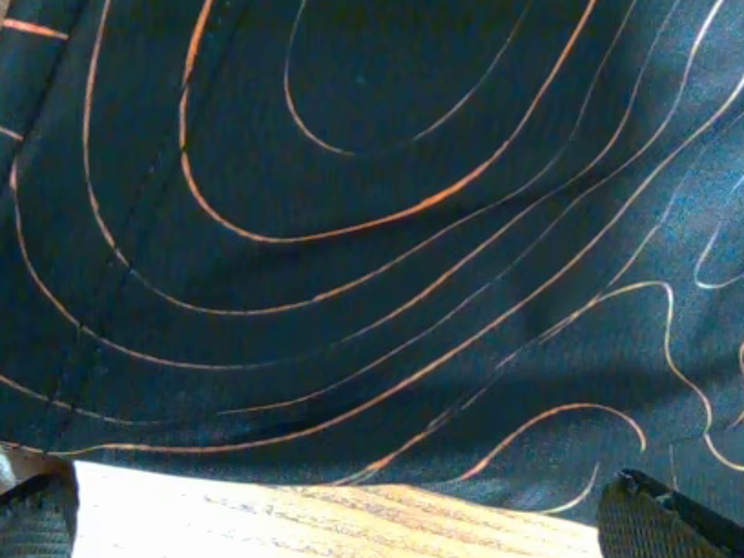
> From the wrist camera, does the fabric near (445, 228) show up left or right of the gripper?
Right.
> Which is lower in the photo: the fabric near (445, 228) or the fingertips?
The fingertips.
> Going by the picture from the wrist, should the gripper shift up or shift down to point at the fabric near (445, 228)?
Up.
